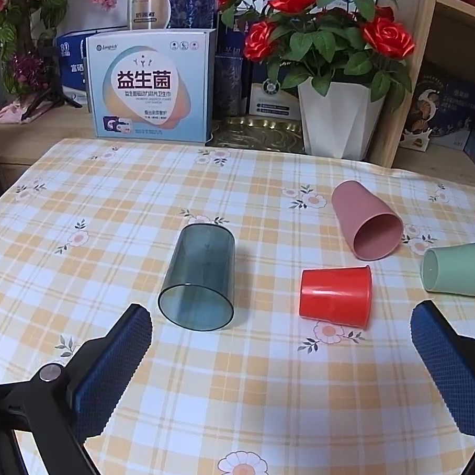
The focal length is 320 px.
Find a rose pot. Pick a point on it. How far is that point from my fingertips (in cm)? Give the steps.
Where the fingertips would meet: pixel (278, 296), depth: about 13.1 cm
Rose pot: pixel (337, 116), depth: about 53.2 cm
Ahead = object depth - fingertip depth = 53.2 - 13.1 = 40.1 cm
Right of the fingertips: about 9.9 cm
Down from the fingertips: about -19.9 cm
Distance = sqrt(ahead^2 + right^2 + down^2) = sqrt(40.1^2 + 9.9^2 + (-19.9)^2) = 45.8 cm
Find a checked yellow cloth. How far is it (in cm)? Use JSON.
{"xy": [229, 388], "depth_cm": 24.9}
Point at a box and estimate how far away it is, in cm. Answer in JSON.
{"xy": [148, 90], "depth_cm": 58.5}
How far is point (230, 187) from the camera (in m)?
0.494
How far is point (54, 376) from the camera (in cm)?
6.0
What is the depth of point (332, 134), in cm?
56.3
